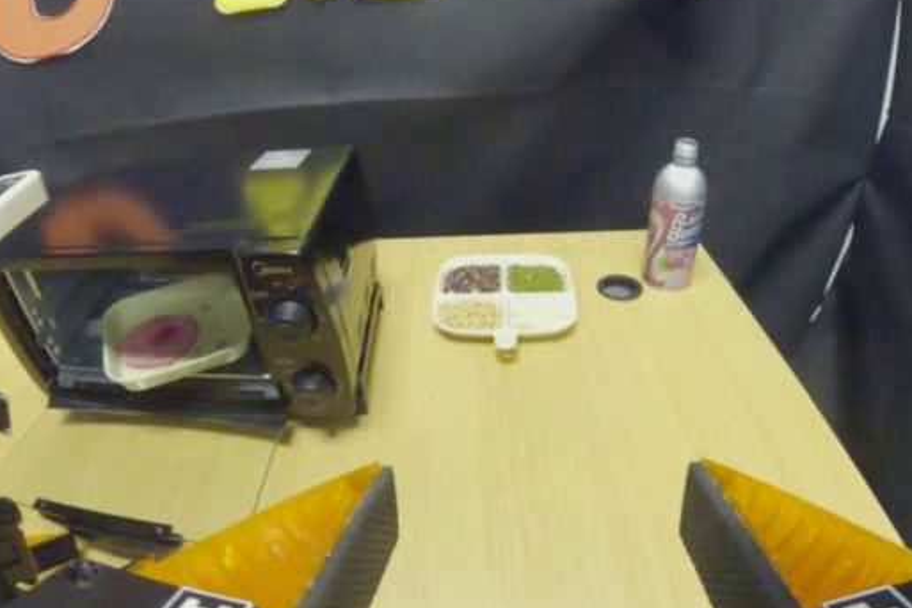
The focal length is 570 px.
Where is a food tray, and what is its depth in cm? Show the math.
Location: (496, 312)
Opposite edges: (432, 303), (575, 303)
Apparent span = 575 - 432 = 143 px
True span ~ 15.7 cm
Depth = focal length * true span / apparent span = 570 * 15.7 / 143 = 62.6 cm
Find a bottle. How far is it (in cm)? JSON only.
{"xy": [678, 192], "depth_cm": 62.3}
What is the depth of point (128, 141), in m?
0.667
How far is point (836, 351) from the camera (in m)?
0.948
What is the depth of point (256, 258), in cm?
36.2
